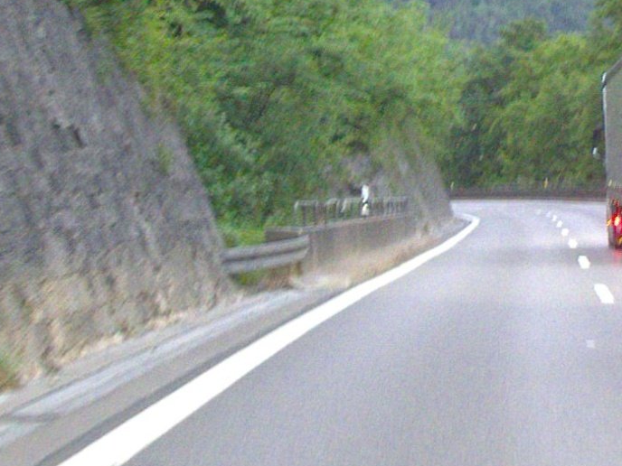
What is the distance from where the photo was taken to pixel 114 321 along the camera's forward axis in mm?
26547

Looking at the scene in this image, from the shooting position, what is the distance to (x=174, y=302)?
30.8 metres

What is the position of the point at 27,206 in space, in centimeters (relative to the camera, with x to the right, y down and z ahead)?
(-221, -20, 2431)

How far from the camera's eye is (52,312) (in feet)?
78.1

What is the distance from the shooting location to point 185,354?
26.4 metres

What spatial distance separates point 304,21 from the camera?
7974cm

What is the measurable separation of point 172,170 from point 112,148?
3.84m

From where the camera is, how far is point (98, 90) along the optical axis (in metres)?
31.2

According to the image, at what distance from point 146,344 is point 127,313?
0.35 meters

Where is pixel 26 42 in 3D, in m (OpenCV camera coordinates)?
(-2.51, -1.67, 27.49)

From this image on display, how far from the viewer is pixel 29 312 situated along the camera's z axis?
22830mm

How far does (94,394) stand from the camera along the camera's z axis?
21623mm

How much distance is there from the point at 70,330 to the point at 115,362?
2.99 feet

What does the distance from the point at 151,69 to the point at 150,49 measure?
0.28 metres

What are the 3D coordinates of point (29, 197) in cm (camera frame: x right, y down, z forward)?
(-223, -28, 2464)

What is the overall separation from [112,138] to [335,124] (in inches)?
1932

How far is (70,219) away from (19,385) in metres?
5.02

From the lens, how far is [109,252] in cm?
2770
